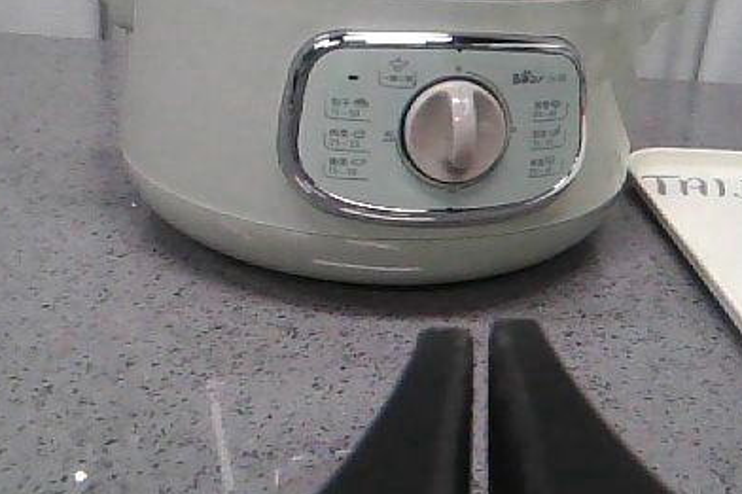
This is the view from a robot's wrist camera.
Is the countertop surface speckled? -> Yes, it is speckled.
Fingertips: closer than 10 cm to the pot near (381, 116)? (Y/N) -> N
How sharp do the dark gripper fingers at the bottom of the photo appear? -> The dark gripper fingers appear blurred and out of focus.
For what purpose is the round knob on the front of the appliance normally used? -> It is normally turned to adjust the appliance's settings.
